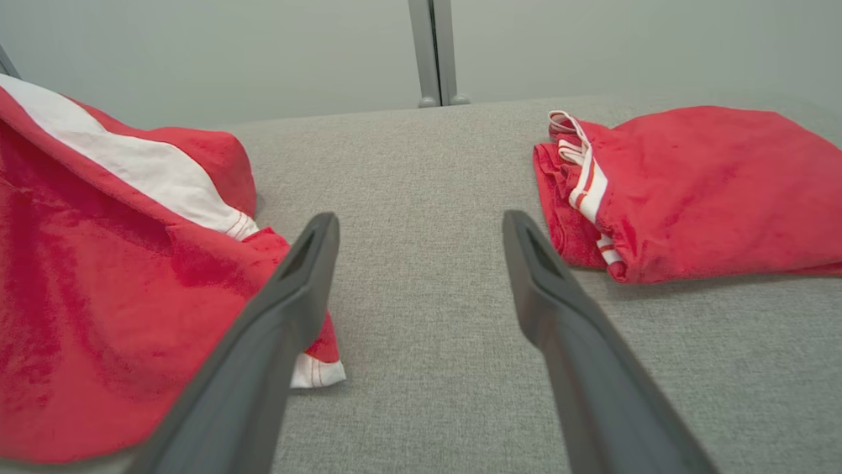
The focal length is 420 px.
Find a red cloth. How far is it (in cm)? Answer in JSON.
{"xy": [97, 260], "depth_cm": 25.9}
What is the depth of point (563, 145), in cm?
33.0
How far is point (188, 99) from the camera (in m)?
0.942
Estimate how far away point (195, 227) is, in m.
0.265
